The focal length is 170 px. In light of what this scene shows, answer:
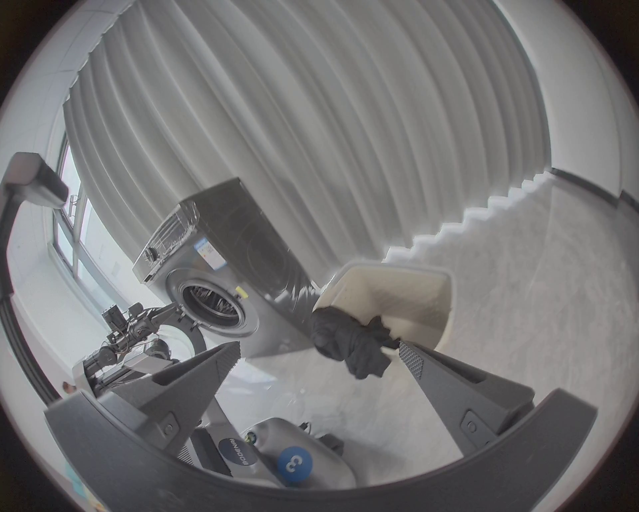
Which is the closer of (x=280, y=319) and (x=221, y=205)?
(x=221, y=205)

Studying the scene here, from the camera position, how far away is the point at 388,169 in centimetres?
74.6

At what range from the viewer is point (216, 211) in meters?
0.537

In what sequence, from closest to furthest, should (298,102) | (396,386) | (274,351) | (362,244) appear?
1. (396,386)
2. (298,102)
3. (274,351)
4. (362,244)

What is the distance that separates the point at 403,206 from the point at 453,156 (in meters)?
0.393

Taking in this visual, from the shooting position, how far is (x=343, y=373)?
64.8 centimetres

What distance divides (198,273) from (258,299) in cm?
24.2

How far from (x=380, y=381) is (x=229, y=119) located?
4.322ft

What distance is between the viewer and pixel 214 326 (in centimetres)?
76.3

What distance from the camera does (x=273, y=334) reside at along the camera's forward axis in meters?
0.739

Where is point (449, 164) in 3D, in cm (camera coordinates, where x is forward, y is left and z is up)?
(72.4, -69.2, 49.0)

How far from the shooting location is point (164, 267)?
0.535 meters

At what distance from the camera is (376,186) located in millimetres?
833

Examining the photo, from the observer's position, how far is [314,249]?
1.046 metres

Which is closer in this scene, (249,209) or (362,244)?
(249,209)

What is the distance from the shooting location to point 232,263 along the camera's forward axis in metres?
0.527

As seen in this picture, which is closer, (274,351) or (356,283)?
(356,283)

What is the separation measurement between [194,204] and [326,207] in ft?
2.083

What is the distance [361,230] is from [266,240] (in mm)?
523

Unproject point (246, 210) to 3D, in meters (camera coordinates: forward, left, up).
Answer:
(0.710, 0.324, 0.198)

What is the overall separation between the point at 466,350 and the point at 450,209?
800 mm

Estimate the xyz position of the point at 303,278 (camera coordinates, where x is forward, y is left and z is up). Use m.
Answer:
(0.974, 0.094, -0.130)

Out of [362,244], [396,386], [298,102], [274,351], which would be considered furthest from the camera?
[362,244]
